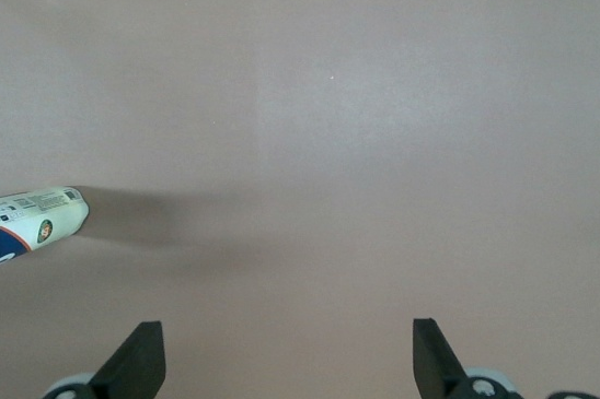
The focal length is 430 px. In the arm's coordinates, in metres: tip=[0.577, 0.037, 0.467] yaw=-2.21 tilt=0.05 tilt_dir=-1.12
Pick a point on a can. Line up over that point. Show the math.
Can: at (9, 226)
Going straight down, the gripper lands at: (298, 192)
Offset right in the image ≈ -0.300 m
Offset up in the image ≈ -0.010 m
Image right, in the arm's axes = (cos(yaw), sin(yaw)) = (cos(-2.21), sin(-2.21)) = (-0.597, -0.803)
Image up, in the arm's axes = (-sin(yaw), cos(yaw)) = (0.803, -0.597)
Move = offset right * image right + offset up * image up = -0.300 * (-0.597, -0.803) + (-0.010) * (0.803, -0.597) = (0.171, 0.247) m
New position = tip + move = (0.577, 0.037) + (0.171, 0.247) = (0.748, 0.284) m
Length of the move = sqrt(0.171^2 + 0.247^2) = 0.300 m
Lined up already (within 0.02 m)? 0.300 >= 0.02, so no
